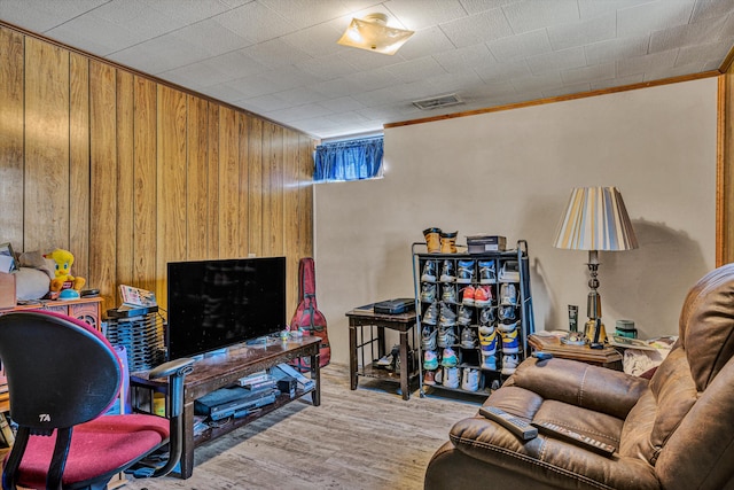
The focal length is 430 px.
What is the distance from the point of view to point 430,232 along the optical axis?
11.6 ft

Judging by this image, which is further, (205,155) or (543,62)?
(205,155)

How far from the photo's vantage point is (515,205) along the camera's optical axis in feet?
11.9

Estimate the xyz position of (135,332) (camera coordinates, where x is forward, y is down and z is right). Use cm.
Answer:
(256, 52, -138)

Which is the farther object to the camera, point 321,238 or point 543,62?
point 321,238

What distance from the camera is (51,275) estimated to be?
230 cm

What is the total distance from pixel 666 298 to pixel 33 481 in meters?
3.69

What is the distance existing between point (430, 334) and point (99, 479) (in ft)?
8.26

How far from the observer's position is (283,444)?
2686 mm

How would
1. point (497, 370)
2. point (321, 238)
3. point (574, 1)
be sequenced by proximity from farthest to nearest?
1. point (321, 238)
2. point (497, 370)
3. point (574, 1)

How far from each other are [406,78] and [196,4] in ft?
4.90

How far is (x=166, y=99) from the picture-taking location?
3154 mm

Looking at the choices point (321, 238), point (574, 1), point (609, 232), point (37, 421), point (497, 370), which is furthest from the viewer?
point (321, 238)

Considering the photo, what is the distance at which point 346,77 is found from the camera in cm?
309

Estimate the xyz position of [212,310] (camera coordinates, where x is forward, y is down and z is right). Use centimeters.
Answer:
(280, 43, -101)

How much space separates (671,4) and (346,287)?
3302mm

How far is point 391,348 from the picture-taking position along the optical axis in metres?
4.16

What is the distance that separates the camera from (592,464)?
1224mm

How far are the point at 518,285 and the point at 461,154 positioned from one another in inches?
52.2

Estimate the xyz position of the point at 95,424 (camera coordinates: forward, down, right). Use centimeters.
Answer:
(157, 66, -99)

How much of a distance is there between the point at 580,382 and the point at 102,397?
6.52 ft

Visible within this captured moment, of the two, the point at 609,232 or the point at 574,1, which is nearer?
the point at 574,1

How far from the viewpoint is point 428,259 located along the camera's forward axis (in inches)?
138
